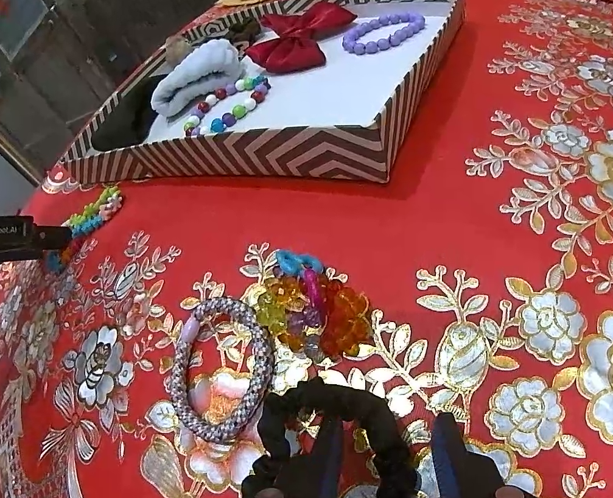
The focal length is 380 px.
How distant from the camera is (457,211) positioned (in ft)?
0.523

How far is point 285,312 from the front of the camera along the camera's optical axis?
0.142 meters

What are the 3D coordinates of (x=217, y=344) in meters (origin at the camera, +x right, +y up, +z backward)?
(-0.042, -0.042, -0.166)

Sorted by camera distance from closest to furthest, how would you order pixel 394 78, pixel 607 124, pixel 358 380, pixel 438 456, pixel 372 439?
pixel 438 456 < pixel 372 439 < pixel 358 380 < pixel 607 124 < pixel 394 78

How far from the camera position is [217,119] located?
26.1cm

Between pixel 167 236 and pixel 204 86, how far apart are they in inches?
6.02

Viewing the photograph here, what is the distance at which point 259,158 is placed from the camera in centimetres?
19.8

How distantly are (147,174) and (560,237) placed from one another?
10.54 inches

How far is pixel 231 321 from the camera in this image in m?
0.170

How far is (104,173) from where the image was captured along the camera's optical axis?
0.292 m

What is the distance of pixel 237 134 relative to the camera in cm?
18.5

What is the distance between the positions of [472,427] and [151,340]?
159 millimetres

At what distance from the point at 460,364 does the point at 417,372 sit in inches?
0.63

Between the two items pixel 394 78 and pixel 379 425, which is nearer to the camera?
pixel 379 425

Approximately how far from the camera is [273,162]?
0.197 meters

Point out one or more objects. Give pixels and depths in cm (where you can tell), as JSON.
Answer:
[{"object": "silver-grey bangle", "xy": [222, 367]}, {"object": "multicolour bead bracelet", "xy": [237, 112]}, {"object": "red bow", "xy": [294, 39], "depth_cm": 29.0}, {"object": "white fluffy band", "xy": [197, 75]}, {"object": "purple bead bracelet", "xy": [383, 32]}, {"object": "tray", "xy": [255, 159], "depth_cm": 20.0}]

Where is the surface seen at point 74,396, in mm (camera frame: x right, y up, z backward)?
(-149, -79, -189)

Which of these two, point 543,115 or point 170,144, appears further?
point 170,144
